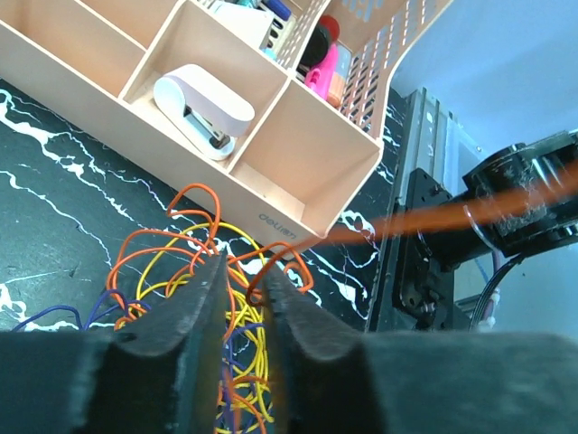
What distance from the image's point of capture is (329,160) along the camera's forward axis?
0.299 metres

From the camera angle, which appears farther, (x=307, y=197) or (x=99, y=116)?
(x=307, y=197)

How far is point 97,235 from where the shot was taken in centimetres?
22.2

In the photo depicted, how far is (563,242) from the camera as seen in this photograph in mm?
323

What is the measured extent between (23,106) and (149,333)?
0.227 m

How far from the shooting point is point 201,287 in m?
0.110

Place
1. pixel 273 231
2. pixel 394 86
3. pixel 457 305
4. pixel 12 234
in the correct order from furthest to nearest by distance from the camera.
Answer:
1. pixel 394 86
2. pixel 457 305
3. pixel 273 231
4. pixel 12 234

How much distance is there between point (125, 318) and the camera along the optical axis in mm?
213

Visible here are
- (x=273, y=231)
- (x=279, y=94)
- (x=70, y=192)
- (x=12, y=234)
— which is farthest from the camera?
(x=273, y=231)

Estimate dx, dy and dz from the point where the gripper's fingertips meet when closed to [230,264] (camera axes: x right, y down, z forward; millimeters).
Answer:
(-23, 14, 122)

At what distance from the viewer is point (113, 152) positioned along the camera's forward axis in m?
0.254

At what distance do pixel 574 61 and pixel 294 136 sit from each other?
0.461m

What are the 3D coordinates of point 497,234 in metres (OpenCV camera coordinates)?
(0.176, 0.015, 0.349)

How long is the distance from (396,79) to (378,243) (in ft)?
1.072

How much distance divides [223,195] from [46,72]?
0.430ft

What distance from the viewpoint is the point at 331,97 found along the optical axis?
0.408 meters

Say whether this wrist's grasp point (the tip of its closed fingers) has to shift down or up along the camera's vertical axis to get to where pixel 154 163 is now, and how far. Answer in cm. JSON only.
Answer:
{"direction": "up", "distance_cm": 5.5}

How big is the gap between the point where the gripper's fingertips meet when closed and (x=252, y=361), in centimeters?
12.3

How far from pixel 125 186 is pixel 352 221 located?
0.210 meters

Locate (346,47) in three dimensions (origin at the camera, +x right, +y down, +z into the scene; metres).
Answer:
(0.069, -0.207, 0.487)

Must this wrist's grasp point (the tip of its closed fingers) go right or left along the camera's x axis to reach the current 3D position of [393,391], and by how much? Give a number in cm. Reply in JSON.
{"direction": "right", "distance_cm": 2.7}

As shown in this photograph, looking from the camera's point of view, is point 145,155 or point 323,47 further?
point 323,47

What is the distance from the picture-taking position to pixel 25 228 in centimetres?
19.9

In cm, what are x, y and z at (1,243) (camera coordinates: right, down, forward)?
(-15.1, 1.4, 18.9)

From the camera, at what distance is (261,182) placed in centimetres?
32.1

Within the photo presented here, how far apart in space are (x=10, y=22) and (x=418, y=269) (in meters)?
0.379
